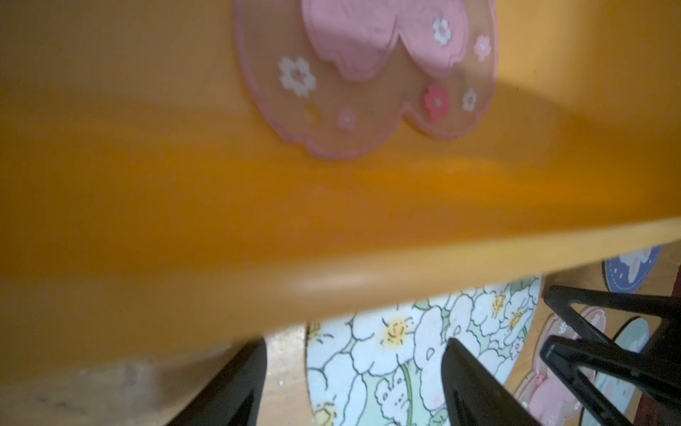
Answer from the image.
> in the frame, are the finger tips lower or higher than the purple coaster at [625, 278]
Lower.
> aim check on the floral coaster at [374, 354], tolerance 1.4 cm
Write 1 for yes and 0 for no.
0
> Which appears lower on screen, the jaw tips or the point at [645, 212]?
The jaw tips.
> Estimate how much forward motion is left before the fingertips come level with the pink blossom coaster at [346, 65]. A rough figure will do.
3 cm.
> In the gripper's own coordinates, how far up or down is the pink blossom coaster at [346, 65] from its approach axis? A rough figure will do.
9 cm up.
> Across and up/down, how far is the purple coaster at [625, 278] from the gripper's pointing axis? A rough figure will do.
29 cm right, then 8 cm down.
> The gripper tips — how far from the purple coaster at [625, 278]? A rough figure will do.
32 cm.
